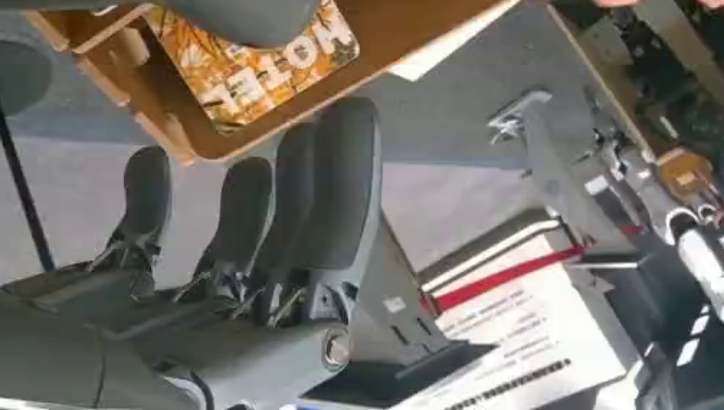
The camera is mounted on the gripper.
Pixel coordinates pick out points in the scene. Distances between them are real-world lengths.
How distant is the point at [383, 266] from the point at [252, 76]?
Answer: 3.9 ft
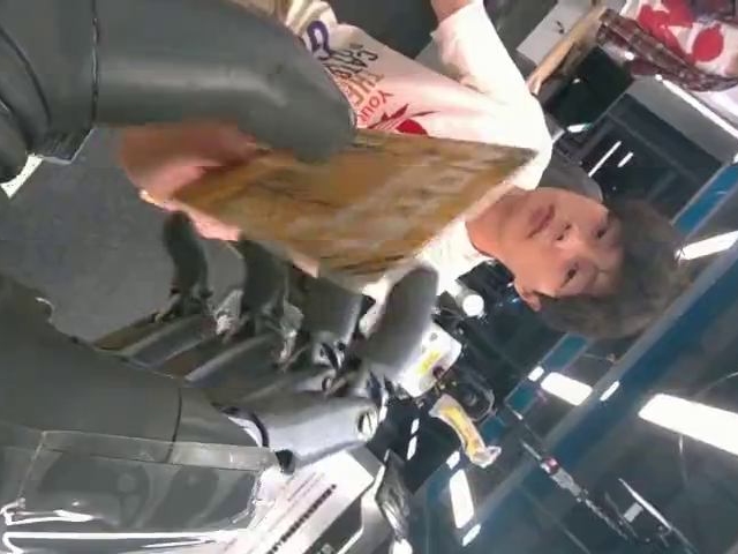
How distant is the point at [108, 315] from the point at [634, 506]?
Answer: 7.6 ft
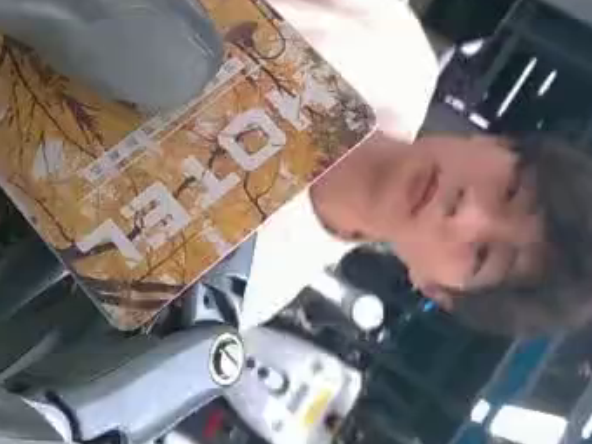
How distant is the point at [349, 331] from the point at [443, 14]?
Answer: 5.4 ft
